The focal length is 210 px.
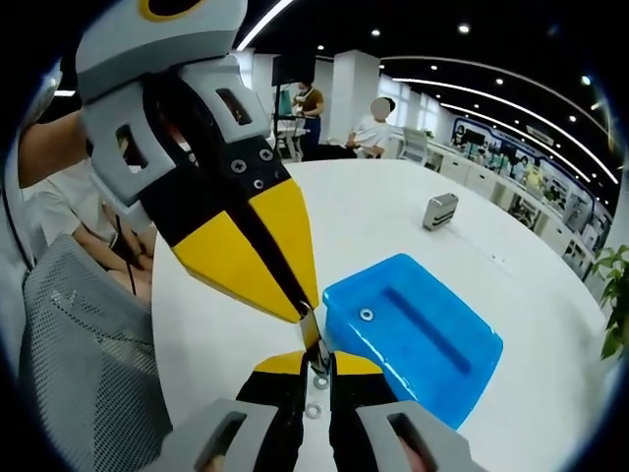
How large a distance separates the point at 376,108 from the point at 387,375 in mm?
2209

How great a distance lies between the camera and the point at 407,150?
7.470ft

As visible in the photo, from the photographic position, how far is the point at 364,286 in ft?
0.708

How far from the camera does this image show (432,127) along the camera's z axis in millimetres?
4190

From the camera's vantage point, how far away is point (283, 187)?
0.226ft

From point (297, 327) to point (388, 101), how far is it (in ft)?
6.953

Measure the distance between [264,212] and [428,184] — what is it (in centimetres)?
78.2

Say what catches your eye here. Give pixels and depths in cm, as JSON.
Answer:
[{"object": "container", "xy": [423, 340], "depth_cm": 19.5}, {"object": "thin metal tweezers", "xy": [313, 342], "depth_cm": 8.6}]

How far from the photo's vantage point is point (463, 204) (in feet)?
1.851

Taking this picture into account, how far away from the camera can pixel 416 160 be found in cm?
219.2

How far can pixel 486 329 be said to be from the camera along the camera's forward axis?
14.8 cm

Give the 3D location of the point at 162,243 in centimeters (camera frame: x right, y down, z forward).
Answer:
(-28.1, -1.1, 30.2)

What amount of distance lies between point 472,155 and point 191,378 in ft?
15.589

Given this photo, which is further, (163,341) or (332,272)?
(332,272)

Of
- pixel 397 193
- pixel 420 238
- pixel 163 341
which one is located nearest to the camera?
pixel 163 341

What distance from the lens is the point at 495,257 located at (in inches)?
13.37

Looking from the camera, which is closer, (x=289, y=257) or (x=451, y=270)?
(x=289, y=257)

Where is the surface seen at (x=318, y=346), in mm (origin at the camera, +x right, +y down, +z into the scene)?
(1, 44, 86)
